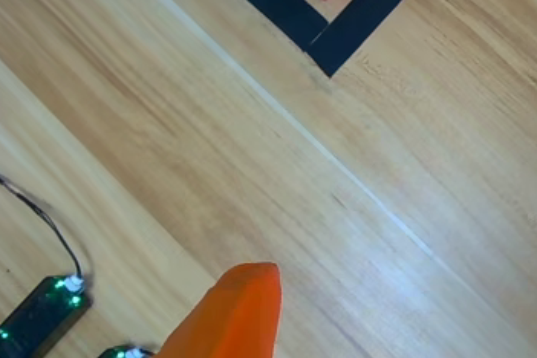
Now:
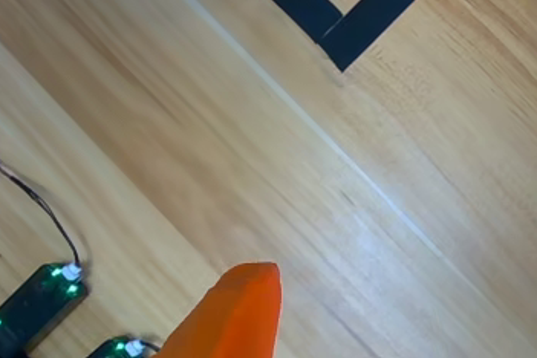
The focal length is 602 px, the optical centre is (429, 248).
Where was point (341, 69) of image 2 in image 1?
[329, 75]
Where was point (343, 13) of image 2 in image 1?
[329, 20]
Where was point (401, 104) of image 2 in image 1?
[388, 106]
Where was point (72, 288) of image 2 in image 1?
[75, 299]
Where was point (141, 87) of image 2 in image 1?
[138, 103]
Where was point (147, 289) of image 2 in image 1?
[147, 299]
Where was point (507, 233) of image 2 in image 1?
[497, 229]
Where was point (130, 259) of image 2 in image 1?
[130, 269]
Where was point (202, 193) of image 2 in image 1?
[198, 202]
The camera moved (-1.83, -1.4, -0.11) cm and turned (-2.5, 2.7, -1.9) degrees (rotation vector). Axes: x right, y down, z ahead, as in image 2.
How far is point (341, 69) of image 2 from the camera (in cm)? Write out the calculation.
Same point in image 1: (329, 75)
Lens distortion: small
Corrected for the turn = (329, 75) rotated by (2.5, -2.7, 1.9) degrees = (304, 41)
Shift in x = 304 - 341 = -37 px
Pixels from centre = 304 - 429 = -125 px
Depth = (focal length × move right - pixels from centre × move ahead) / shift = (602 × (-1.83) - (-125) × (-0.11)) / (-37) = (-1101.66 - 13.75) / (-37) = -1115.41 / (-37) = 30.1 cm
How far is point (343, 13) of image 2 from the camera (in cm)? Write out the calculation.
Same point in image 1: (329, 20)
Lens distortion: small
Corrected for the turn = (329, 20) rotated by (2.5, -2.7, 1.9) degrees = (306, -17)
Shift in x = 306 - 343 = -37 px
Pixels from centre = 306 - 429 = -123 px
Depth = (focal length × move right - pixels from centre × move ahead) / shift = (602 × (-1.83) - (-123) × (-0.11)) / (-37) = (-1101.66 - 13.53) / (-37) = -1115.19 / (-37) = 30.1 cm
